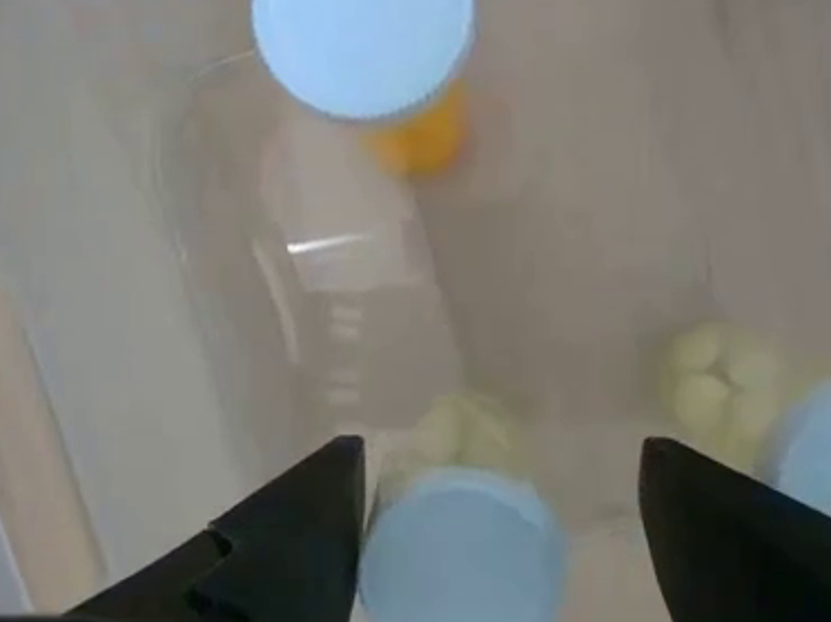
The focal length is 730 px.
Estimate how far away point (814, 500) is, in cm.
8.8
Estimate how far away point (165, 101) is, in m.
0.151
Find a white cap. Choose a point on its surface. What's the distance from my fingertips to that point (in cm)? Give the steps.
Where the fingertips would meet: pixel (515, 464), depth ~ 10.9 cm
White cap: pixel (362, 5), depth ~ 8.3 cm
Ahead = object depth - fingertip depth = 8.3 - 10.9 = -2.6 cm
Right of the fingertips ~ -2.0 cm
Down from the fingertips ~ -5.7 cm
Distance = sqrt(ahead**2 + right**2 + down**2) = sqrt((-2.6)**2 + (-2.0)**2 + (-5.7)**2) = 6.6 cm
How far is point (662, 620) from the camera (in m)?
0.161
